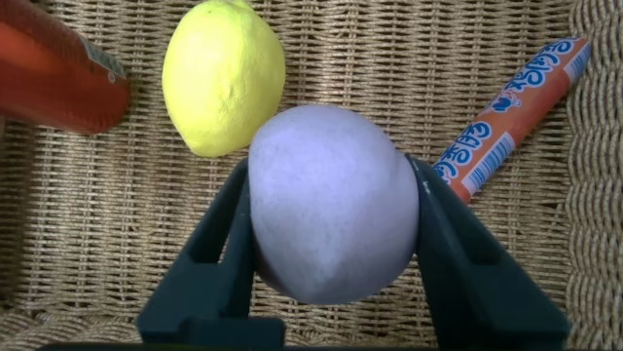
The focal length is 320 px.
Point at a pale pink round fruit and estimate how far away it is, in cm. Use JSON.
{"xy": [331, 214], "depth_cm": 9.1}
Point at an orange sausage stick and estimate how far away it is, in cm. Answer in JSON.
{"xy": [511, 116], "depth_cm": 18.3}
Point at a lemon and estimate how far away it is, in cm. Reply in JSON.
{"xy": [223, 79], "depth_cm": 15.7}
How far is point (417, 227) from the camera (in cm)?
11.0
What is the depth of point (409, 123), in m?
0.21
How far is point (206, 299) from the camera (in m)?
0.07
